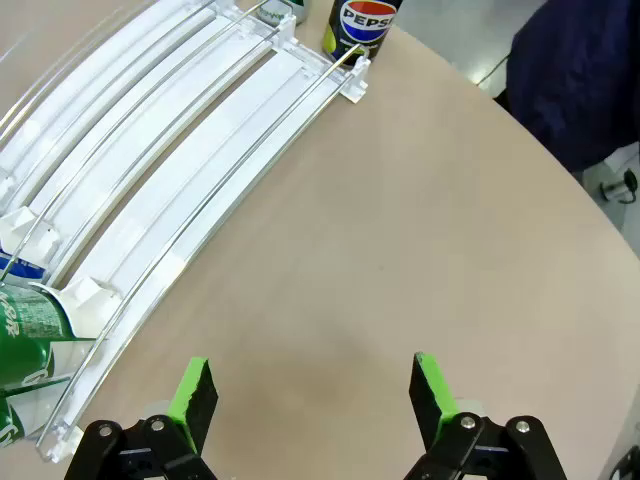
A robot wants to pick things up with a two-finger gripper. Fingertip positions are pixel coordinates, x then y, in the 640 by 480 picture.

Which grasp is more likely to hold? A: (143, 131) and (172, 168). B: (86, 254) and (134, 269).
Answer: A

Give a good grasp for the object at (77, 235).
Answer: [[146, 139], [168, 157]]

